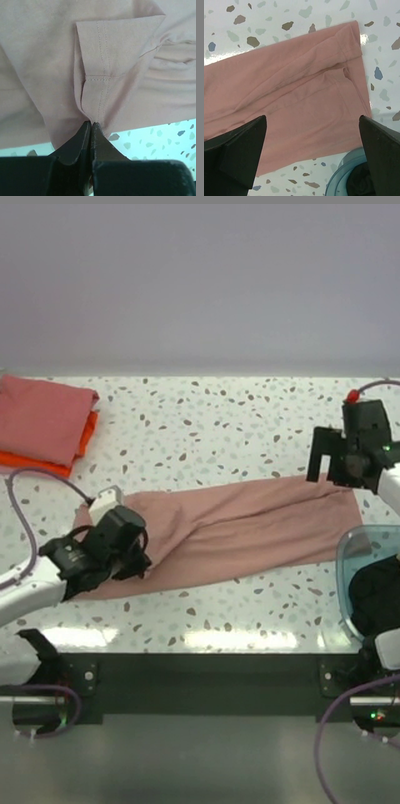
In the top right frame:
Q1. Where is the pink cloth @ (286,106) left-right relative to the gripper fingers, and how far, in centimeters? A rough figure will do. Return JSON. Count right as positive.
A1. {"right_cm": -5}

Q2. how far is the pink cloth @ (286,106) in front of gripper along the direction its pointing
Give it in centimeters. A rough figure will do. Return JSON.
A2. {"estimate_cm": 9}

